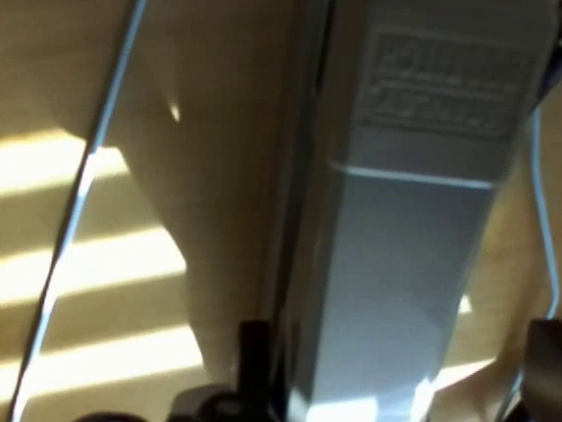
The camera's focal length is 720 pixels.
1. Work out how much farther pixel [525, 194] lies from the camera than the stapler at [391, 239] does. Roughly is fine. Answer in a sentence.
Pixel [525, 194] sits deeper in the scene than the stapler at [391, 239], by 0.06 metres.
2. what is distance of pixel [37, 264] to the camera
Roughly is fine. Answer in a sentence.
The z-distance from the camera to pixel [37, 264] is 0.18 metres.
3. Checking: how far is pixel [200, 325] from my camera right now? Roughly is fine. Answer in a sentence.
The z-distance from the camera to pixel [200, 325] is 0.19 metres.
4. How far into the scene is pixel [449, 231], counting from the camera? Roughly is fine. Answer in a sentence.
The distance from the camera to pixel [449, 231] is 0.13 metres.
5. Which one is more distant from the lens: pixel [387, 89] or pixel [1, 294]? Answer in a sentence.
Comparing pixel [387, 89] with pixel [1, 294], the object at greater depth is pixel [1, 294].
6. What distance is pixel [502, 260] from the camera at? Roughly is fine. Answer in a sentence.
Seen from the camera, pixel [502, 260] lies at a depth of 0.19 metres.
7. Between pixel [200, 325] and the stapler at [391, 239], how far is it? Roughly is fine. Answer in a sentence.
distance from the stapler at [391, 239] to pixel [200, 325] is roughly 0.07 metres
8. Estimate the true distance between pixel [525, 194] and pixel [449, 231]. Roughly is fine. Answer in a sentence.
Going straight from pixel [525, 194] to pixel [449, 231] covers 0.07 metres.
